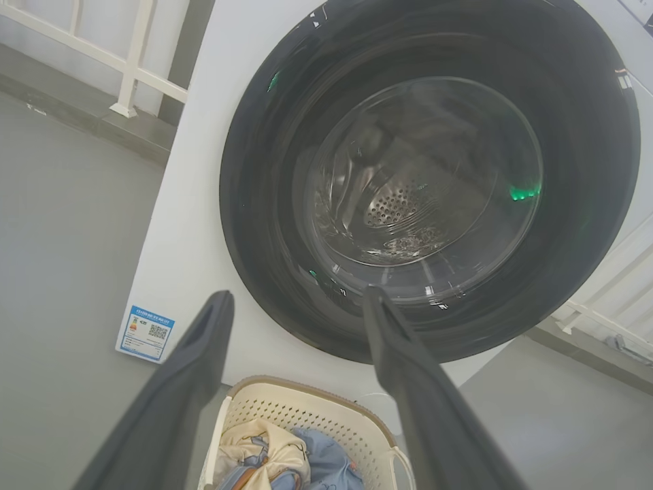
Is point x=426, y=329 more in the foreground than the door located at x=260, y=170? no
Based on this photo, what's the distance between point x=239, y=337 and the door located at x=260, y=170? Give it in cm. Roughly 28.7 cm in a straight line.
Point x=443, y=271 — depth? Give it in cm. It's 50.3 cm away.
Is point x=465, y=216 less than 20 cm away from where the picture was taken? no
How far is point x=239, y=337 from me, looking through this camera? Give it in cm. 52.0 cm from the camera.
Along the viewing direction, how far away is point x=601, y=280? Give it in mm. About 1451 mm from the camera.
